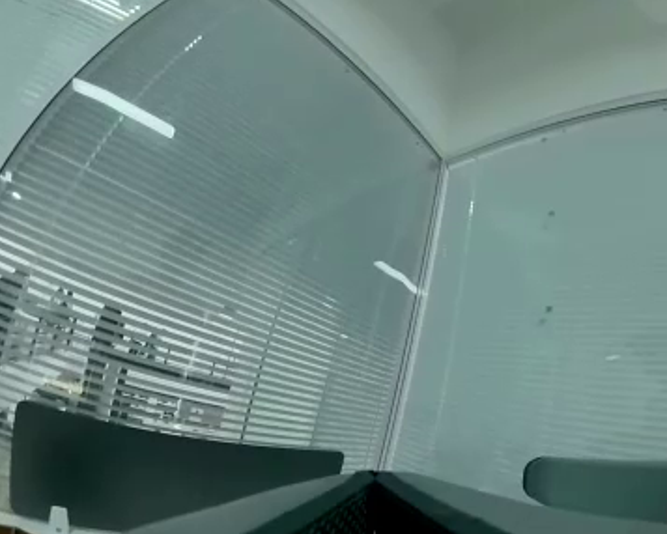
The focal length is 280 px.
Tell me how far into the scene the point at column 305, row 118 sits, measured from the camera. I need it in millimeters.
Roughly 921 mm.

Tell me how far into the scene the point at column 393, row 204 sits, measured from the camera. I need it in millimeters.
Roughly 1115 mm.

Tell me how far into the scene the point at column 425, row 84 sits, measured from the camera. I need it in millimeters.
Roughly 1449 mm.

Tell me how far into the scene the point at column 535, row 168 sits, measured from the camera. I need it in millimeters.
Roughly 971 mm.

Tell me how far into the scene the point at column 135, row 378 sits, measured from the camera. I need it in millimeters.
Roughly 507 mm.

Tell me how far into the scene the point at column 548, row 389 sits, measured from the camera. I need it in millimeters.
Roughly 577 mm.

